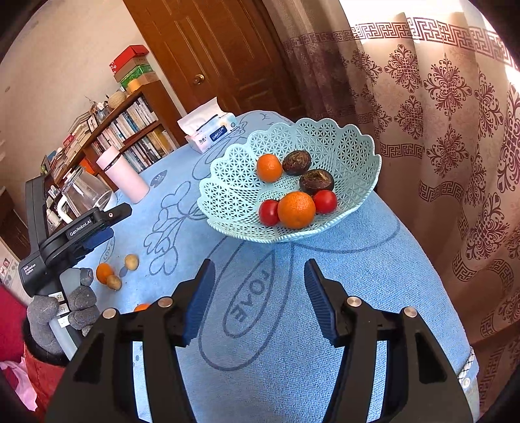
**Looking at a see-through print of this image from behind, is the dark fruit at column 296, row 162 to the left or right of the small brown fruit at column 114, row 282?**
Left

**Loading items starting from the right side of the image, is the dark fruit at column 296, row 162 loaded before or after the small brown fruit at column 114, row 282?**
Before

